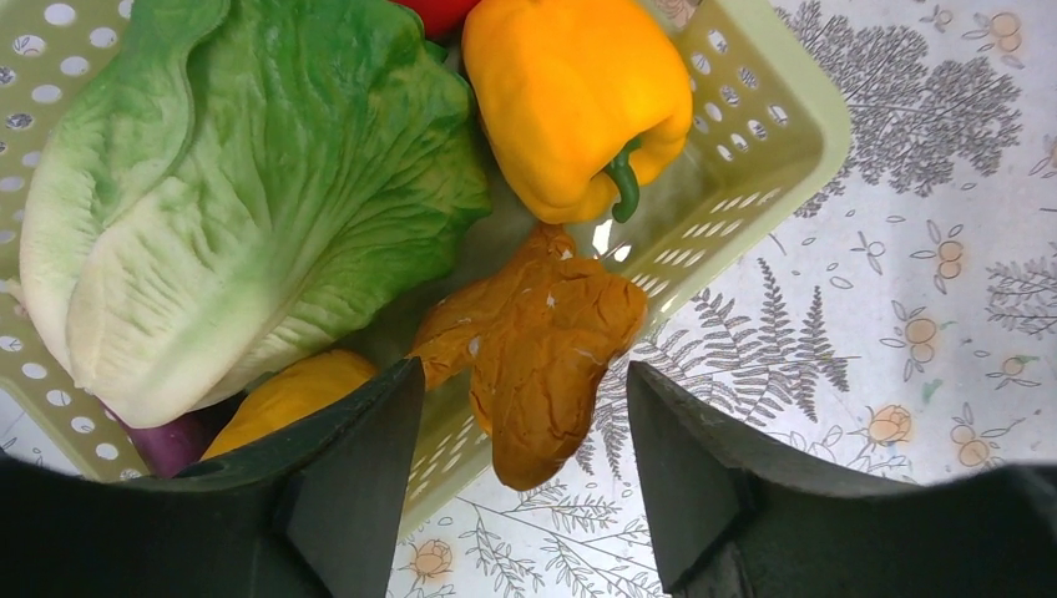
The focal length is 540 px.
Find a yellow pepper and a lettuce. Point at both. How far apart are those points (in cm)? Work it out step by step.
Yellow pepper: at (573, 87), depth ≈ 16.4 cm
Lettuce: at (237, 187), depth ≈ 15.6 cm
Difference in the image plane ≈ 10.4 cm
Depth difference = 16.4 - 15.6 = 0.8 cm
Distance = √(difference in the image plane² + depth difference²) = √(10.4² + 0.8²) = 10.4 cm
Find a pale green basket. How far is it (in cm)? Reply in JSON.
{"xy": [760, 112], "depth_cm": 17.0}
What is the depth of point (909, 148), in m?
0.23
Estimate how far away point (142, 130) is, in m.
0.14
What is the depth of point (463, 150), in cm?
20.0
